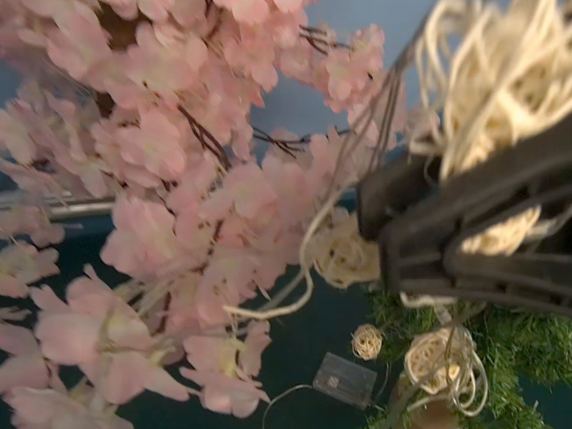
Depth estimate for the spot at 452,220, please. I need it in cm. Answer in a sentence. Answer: The spot at 452,220 has a depth from the camera of 6.9cm.
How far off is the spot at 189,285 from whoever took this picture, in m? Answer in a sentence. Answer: In this image, the depth of the spot at 189,285 is roughly 0.201m.
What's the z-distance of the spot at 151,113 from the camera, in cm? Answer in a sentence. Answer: Looking through the camera, the spot at 151,113 is about 29.7cm away.
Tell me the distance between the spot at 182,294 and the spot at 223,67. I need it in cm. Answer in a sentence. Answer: The vector from the spot at 182,294 to the spot at 223,67 has a length of 18.5cm.
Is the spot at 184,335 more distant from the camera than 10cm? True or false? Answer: True.
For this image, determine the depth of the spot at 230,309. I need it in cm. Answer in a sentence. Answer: In camera coordinates, the spot at 230,309 has a depth of 18.9cm.
